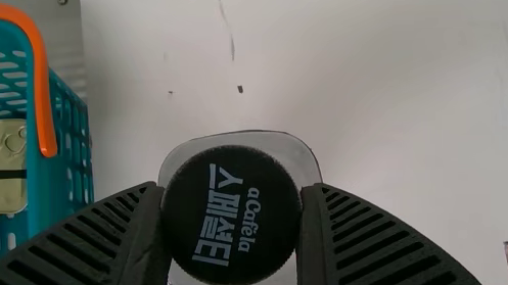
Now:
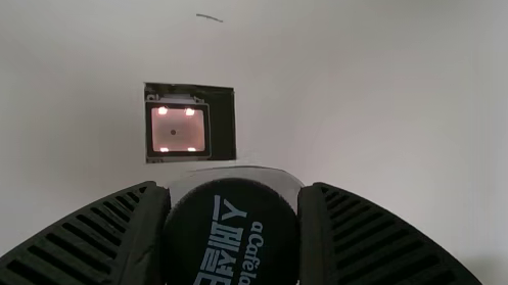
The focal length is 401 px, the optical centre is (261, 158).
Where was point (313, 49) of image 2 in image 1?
out of view
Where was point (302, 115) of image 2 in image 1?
out of view
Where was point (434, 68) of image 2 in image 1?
out of view
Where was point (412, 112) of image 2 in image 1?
out of view
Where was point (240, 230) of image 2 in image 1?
moved
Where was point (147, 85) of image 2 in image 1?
[506, 244]
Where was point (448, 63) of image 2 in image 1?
out of view
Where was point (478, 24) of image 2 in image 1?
out of view
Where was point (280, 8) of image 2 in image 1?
out of view
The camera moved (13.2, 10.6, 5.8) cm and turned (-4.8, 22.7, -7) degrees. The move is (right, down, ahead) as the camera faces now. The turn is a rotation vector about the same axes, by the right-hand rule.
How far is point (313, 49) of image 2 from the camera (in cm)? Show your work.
Same point in image 1: out of view, so can't triangulate
Depth by eye ≈ 35.0 cm
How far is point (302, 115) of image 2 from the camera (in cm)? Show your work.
Same point in image 1: out of view, so can't triangulate
Depth by eye ≈ 34.2 cm
